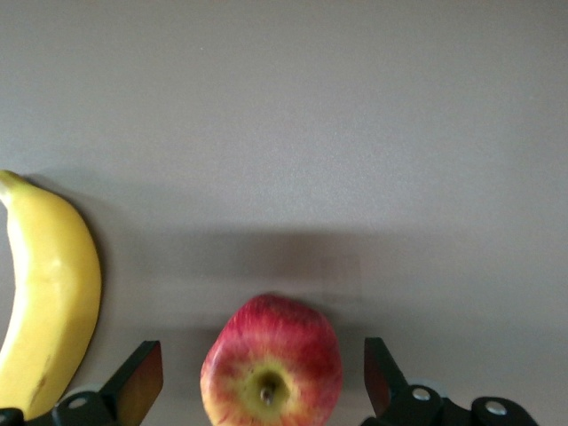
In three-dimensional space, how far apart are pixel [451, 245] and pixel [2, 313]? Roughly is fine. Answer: approx 29 cm
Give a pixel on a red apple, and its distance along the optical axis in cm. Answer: [271, 374], 16 cm
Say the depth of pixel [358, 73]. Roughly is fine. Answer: Around 20 cm.
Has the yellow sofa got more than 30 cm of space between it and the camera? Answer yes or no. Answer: I don't see the yellow sofa anywhere in the frame.
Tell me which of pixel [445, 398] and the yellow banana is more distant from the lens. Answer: Farther: the yellow banana
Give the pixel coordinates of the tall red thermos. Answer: I don't see the tall red thermos anywhere in the frame.
